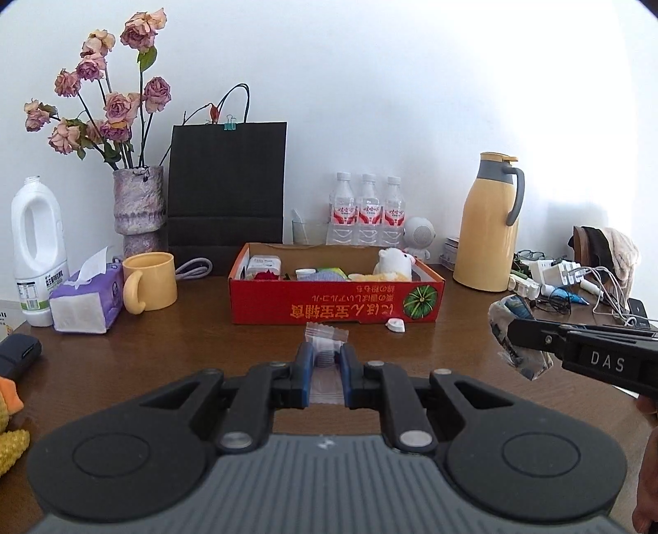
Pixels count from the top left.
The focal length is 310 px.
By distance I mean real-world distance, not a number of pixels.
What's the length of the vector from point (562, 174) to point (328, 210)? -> 87.5cm.
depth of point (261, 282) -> 42.1cm.
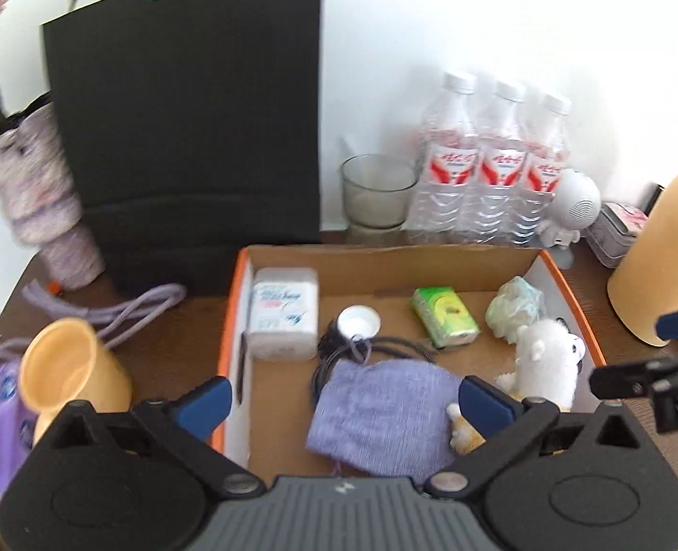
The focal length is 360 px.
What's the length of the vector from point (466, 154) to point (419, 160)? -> 5.4cm.
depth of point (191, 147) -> 27.4cm.
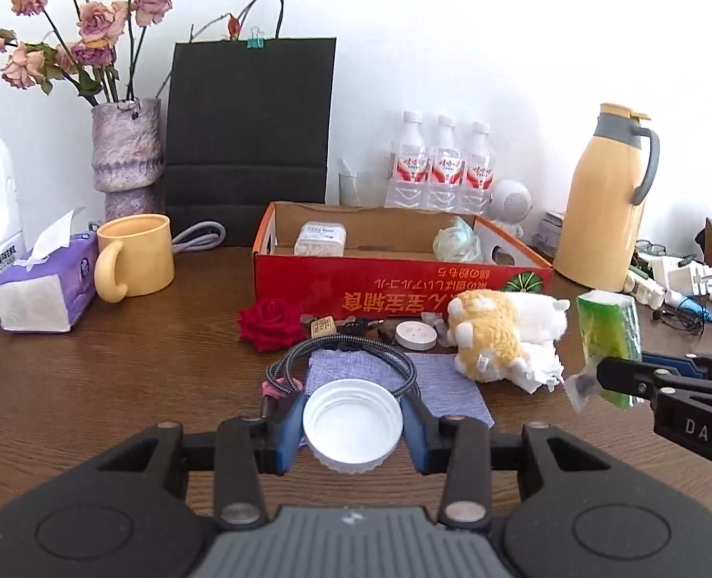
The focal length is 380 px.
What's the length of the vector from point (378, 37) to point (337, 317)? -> 50.6cm.
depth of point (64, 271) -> 30.4cm.
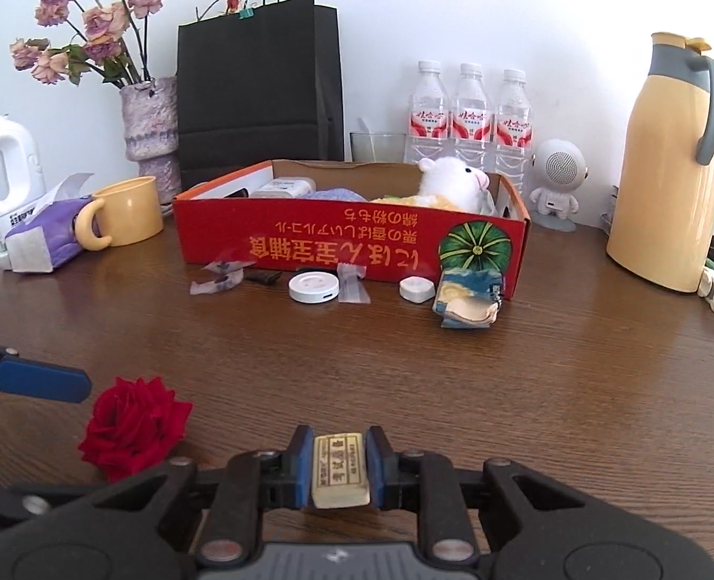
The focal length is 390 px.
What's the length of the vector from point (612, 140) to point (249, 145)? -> 57.5cm.
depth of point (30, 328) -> 28.0cm.
